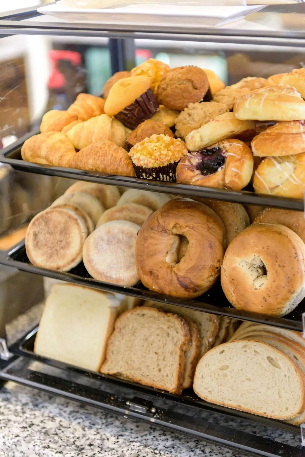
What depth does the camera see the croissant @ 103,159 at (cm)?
The croissant @ 103,159 sits about 96.3 cm away.

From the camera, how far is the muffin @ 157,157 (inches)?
36.4 in from the camera.

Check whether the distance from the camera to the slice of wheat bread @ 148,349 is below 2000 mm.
yes

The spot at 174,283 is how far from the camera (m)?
Estimated at 0.962 m.

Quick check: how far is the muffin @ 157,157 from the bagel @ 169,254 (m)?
Around 0.126 m.

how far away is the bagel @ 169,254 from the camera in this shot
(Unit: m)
Somewhere near 0.973 m.

